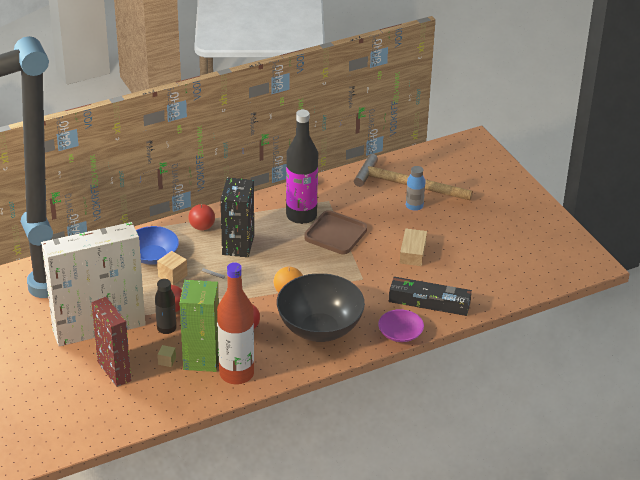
Could a parallel gripper set to 0.04 m close around the bowl @ [401, 325]? Answer yes or no. Answer: No.
